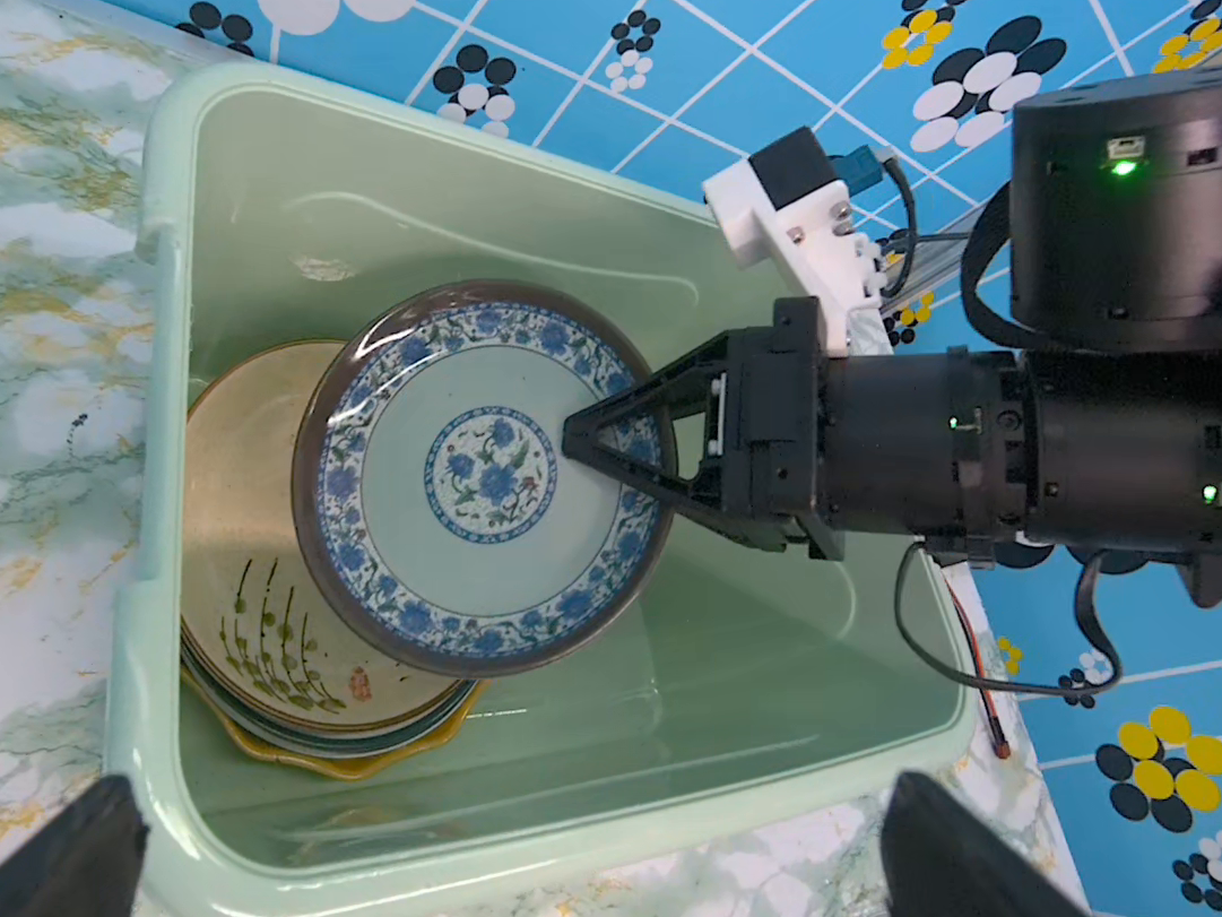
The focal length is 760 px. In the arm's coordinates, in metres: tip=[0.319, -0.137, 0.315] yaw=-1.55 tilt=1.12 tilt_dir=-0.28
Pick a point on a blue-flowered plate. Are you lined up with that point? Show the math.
Blue-flowered plate: pixel (479, 551)
Spot straight below the gripper: (242, 858)
Offset right in the picture ≈ 0.087 m
Offset up in the picture ≈ 0.100 m
Picture right, in the arm's axes = (cos(yaw), sin(yaw)) = (cos(-1.55), sin(-1.55)) = (0.021, -1.000)
Picture up, in the arm's axes = (-sin(yaw), cos(yaw)) = (1.000, 0.021)
Move = offset right * picture right + offset up * picture up = 0.087 * (0.021, -1.000) + 0.100 * (1.000, 0.021) = (0.102, -0.085) m
Target = tip + move = (0.319, -0.137) + (0.102, -0.085) = (0.421, -0.222) m
Distance to move = sqrt(0.102^2 + (-0.085)^2) = 0.133 m
Lined up (within 0.02 m)? 0.133 >= 0.02, so no
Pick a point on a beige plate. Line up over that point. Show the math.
Beige plate: pixel (269, 636)
Spot straight below the gripper: (242, 858)
Offset right in the picture ≈ 0.037 m
Offset up in the picture ≈ 0.085 m
Picture right, in the arm's axes = (cos(yaw), sin(yaw)) = (cos(-1.55), sin(-1.55)) = (0.021, -1.000)
Picture up, in the arm's axes = (-sin(yaw), cos(yaw)) = (1.000, 0.021)
Move = offset right * picture right + offset up * picture up = 0.037 * (0.021, -1.000) + 0.085 * (1.000, 0.021) = (0.086, -0.035) m
Target = tip + move = (0.319, -0.137) + (0.086, -0.035) = (0.405, -0.172) m
Distance to move = sqrt(0.086^2 + (-0.035)^2) = 0.093 m
Lined up already (within 0.02 m)? 0.093 >= 0.02, so no
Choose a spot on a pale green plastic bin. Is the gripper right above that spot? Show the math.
Pale green plastic bin: pixel (751, 701)
Spot straight below the gripper: (242, 858)
Offset right in the picture ≈ 0.299 m
Offset up in the picture ≈ 0.079 m
Picture right, in the arm's axes = (cos(yaw), sin(yaw)) = (cos(-1.55), sin(-1.55)) = (0.021, -1.000)
Picture up, in the arm's axes = (-sin(yaw), cos(yaw)) = (1.000, 0.021)
Move = offset right * picture right + offset up * picture up = 0.299 * (0.021, -1.000) + 0.079 * (1.000, 0.021) = (0.085, -0.297) m
Target = tip + move = (0.319, -0.137) + (0.085, -0.297) = (0.404, -0.434) m
Distance to move = sqrt(0.085^2 + (-0.297)^2) = 0.309 m
Lined up (within 0.02 m)? 0.309 >= 0.02, so no
